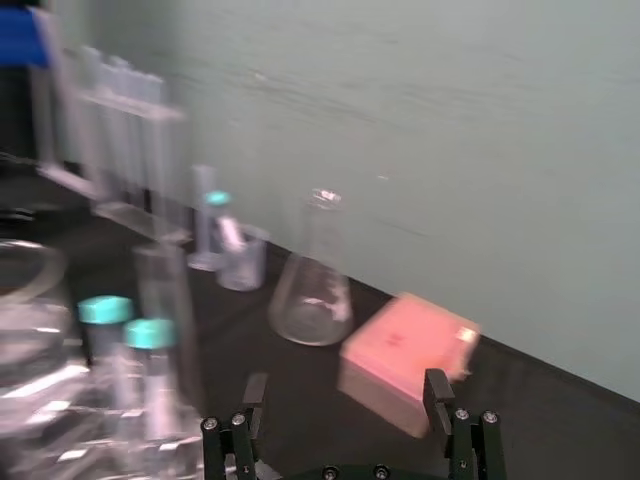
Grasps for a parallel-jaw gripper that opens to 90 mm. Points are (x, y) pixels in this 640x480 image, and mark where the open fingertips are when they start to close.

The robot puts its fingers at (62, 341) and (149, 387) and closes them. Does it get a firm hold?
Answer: No

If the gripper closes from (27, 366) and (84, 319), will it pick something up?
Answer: No

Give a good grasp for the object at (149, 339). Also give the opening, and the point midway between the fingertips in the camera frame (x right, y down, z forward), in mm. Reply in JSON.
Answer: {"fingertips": [[76, 338], [176, 334]], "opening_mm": 76, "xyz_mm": [-163, 75, 325]}

